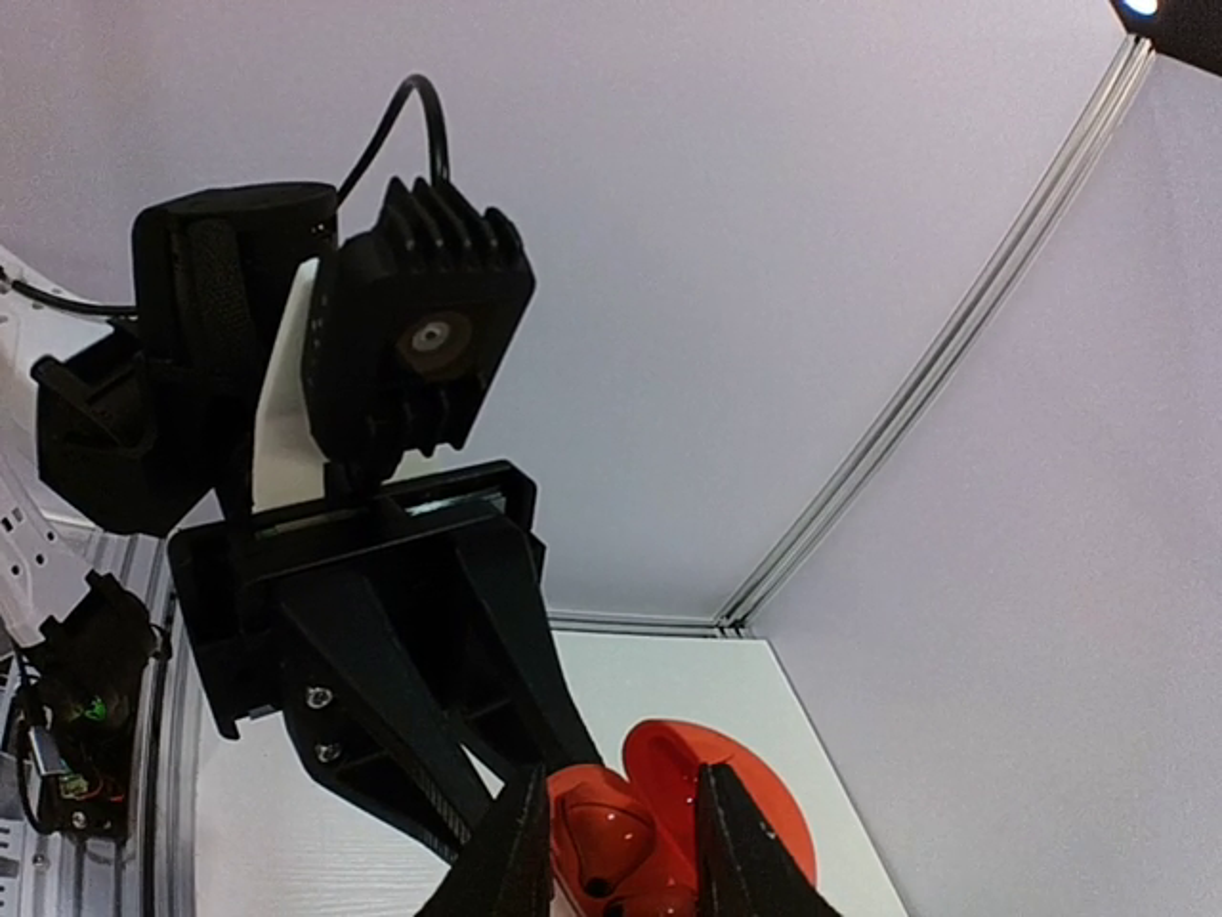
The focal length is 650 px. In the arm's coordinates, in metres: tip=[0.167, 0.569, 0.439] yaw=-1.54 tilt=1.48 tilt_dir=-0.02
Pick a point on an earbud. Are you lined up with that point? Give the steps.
Earbud: pixel (602, 849)
Spot straight below the gripper: (598, 815)
Offset right in the picture ≈ 0.002 m
Offset up in the picture ≈ -0.005 m
Picture right, in the arm's axes = (cos(yaw), sin(yaw)) = (cos(-1.54), sin(-1.54)) = (0.031, -1.000)
Picture up, in the arm's axes = (-sin(yaw), cos(yaw)) = (1.000, 0.031)
Move = offset right × picture right + offset up × picture up = 0.002 × (0.031, -1.000) + (-0.005) × (1.000, 0.031) = (-0.005, -0.002) m
Goal = tip + move = (0.167, 0.569) + (-0.005, -0.002) = (0.162, 0.567) m
Distance to move = √((-0.005)² + (-0.002)²) = 0.005 m
Lined up (within 0.02 m)? 0.005 < 0.02, so yes
